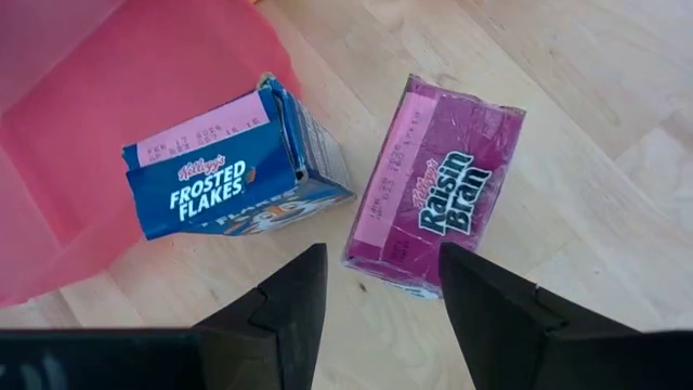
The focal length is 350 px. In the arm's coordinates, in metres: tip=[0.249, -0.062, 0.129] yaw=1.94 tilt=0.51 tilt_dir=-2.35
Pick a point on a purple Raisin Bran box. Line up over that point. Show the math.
Purple Raisin Bran box: at (439, 184)
Where the gripper would land: (385, 254)
Gap right in the picture ≈ 0.018 m
Gap up in the picture ≈ 0.024 m
Picture right, in the arm's axes = (cos(yaw), sin(yaw)) = (cos(1.94), sin(1.94)) = (-0.361, 0.933)
Picture up, in the arm's axes = (-sin(yaw), cos(yaw)) = (-0.933, -0.361)
Move = gap right × picture right + gap up × picture up = 0.018 × (-0.361, 0.933) + 0.024 × (-0.933, -0.361) = (-0.029, 0.008) m
Goal = tip + move = (0.249, -0.062) + (-0.029, 0.008) = (0.220, -0.054) m
Distance to move = √((-0.029)² + 0.008²) = 0.030 m
Lined up already (within 0.02 m)? 0.030 ≥ 0.02, so no
